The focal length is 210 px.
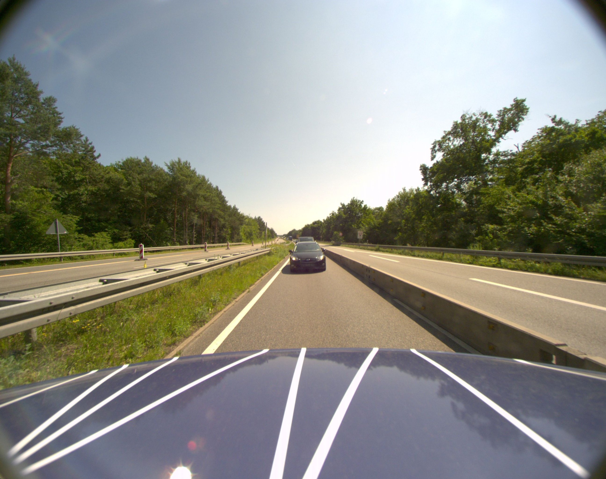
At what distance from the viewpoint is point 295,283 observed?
8.26 m

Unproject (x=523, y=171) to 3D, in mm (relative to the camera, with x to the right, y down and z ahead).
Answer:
(17470, -5567, 16957)

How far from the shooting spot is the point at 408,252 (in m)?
18.7

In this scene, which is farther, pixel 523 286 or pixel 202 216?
pixel 202 216

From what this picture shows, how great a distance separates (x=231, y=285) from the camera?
6.94m

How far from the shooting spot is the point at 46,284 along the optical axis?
24.9 feet

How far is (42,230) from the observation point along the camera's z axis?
16.8 meters

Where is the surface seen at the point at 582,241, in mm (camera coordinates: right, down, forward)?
(10831, -1, 8278)

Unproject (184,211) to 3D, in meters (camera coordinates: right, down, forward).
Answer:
(-21.44, -5.51, 38.04)

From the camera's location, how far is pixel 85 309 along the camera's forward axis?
9.16 ft

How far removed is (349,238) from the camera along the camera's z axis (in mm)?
50276

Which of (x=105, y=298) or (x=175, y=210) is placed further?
(x=175, y=210)

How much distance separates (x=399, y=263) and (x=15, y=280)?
1873cm

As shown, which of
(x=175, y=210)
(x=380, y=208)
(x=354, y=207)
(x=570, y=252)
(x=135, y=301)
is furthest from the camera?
(x=380, y=208)

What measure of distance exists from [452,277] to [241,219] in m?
65.1

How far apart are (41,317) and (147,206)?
3458 centimetres

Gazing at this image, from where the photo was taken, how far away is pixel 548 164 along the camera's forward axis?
16049mm

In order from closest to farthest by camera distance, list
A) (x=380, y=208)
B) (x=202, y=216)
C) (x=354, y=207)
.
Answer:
1. (x=202, y=216)
2. (x=354, y=207)
3. (x=380, y=208)

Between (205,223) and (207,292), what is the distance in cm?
4733

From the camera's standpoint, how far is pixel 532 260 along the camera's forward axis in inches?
352

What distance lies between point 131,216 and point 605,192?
4533 centimetres

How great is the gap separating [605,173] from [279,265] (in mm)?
16795

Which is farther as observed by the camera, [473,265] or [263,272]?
[473,265]
